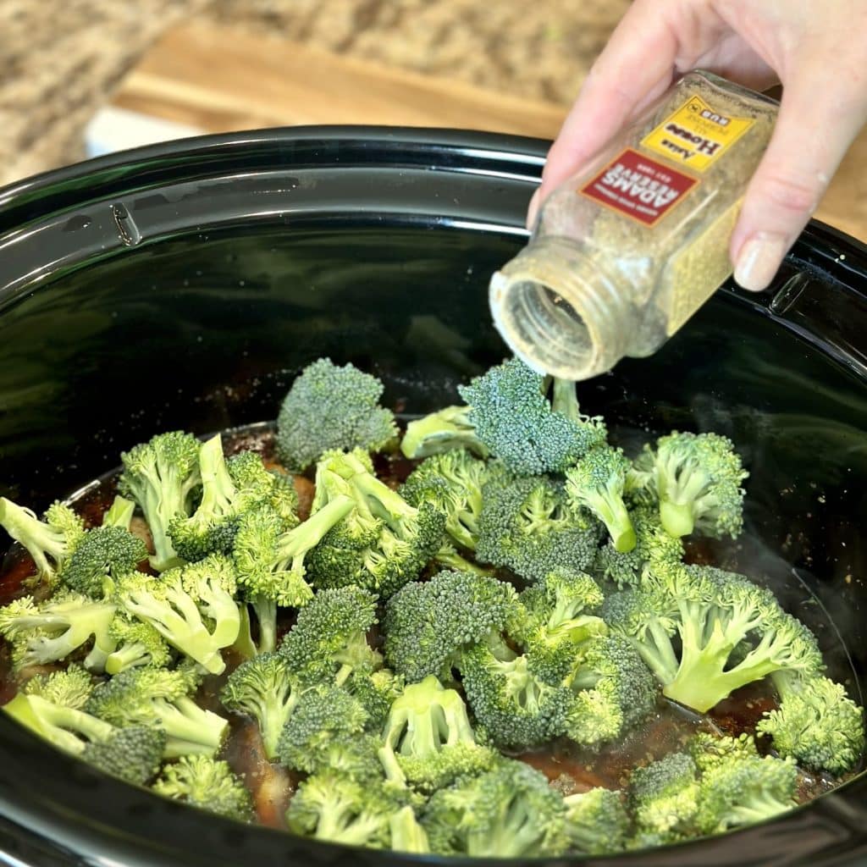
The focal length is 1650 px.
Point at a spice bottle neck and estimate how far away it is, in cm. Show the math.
Pixel: (561, 309)
Opposite edges: (510, 260), (616, 361)
Size in pixels = √((616 - 510)² + (361 - 260)²) = 146 px
Actual size ≈ 4.2 cm
Depth = focal length × actual size / size in pixels = 1650 × 4.2 / 146 = 47.5 cm
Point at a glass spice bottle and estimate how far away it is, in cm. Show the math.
Pixel: (636, 232)
Opposite edges: (529, 362), (750, 92)
Size in pixels = √((750 - 529)² + (362 - 92)²) = 349 px
Actual size ≈ 10.2 cm
Depth = focal length × actual size / size in pixels = 1650 × 10.2 / 349 = 48.2 cm
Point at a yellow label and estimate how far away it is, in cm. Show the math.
Pixel: (695, 135)
Opposite edges: (642, 144), (752, 124)
Size in pixels = √((752 - 642)² + (144 - 124)²) = 112 px
Actual size ≈ 3.3 cm
Depth = focal length × actual size / size in pixels = 1650 × 3.3 / 112 = 48.6 cm
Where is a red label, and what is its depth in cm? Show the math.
Pixel: (639, 186)
Opposite edges: (582, 186), (689, 190)
Size in pixels = √((689 - 582)² + (190 - 186)²) = 107 px
Actual size ≈ 3.1 cm
Depth = focal length × actual size / size in pixels = 1650 × 3.1 / 107 = 47.8 cm
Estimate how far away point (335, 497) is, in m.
0.564
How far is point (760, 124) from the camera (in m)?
0.503
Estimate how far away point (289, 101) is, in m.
0.798
